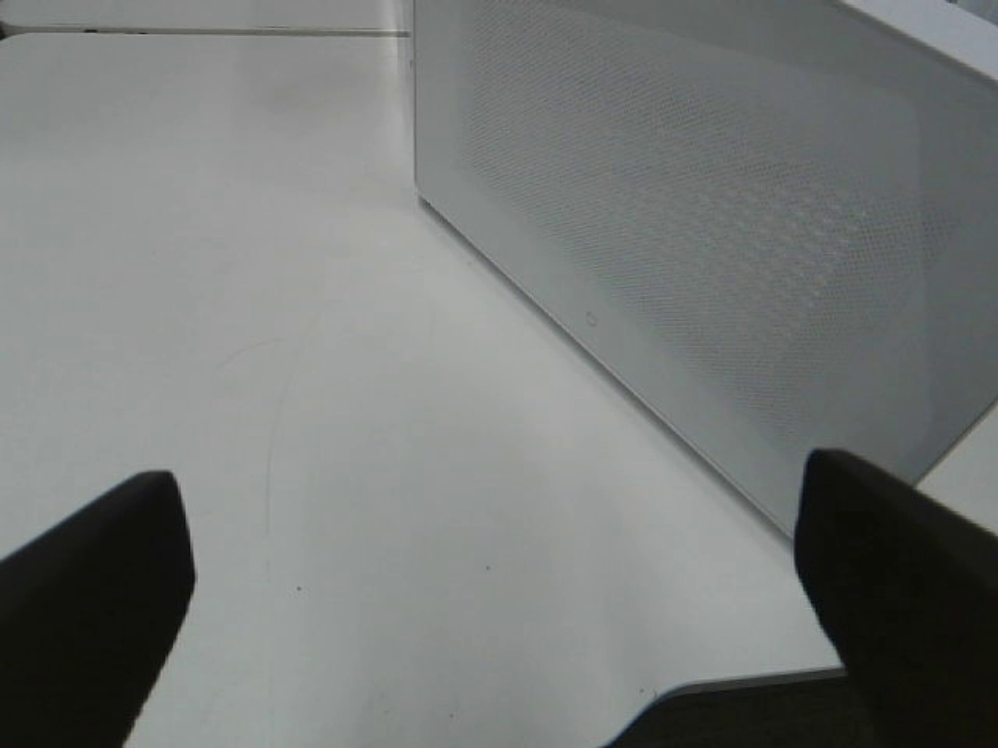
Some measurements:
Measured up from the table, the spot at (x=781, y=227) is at 169 mm.
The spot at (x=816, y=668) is 0 mm above the table.
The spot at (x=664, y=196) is 145 mm above the table.
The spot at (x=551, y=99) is 151 mm above the table.
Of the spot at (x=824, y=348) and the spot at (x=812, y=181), the spot at (x=824, y=348) is lower.
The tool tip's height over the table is 253 mm.
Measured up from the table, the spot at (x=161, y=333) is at 0 mm.
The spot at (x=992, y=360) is 175 mm above the table.
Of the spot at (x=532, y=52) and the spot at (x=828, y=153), the spot at (x=828, y=153) is higher.
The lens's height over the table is 366 mm.
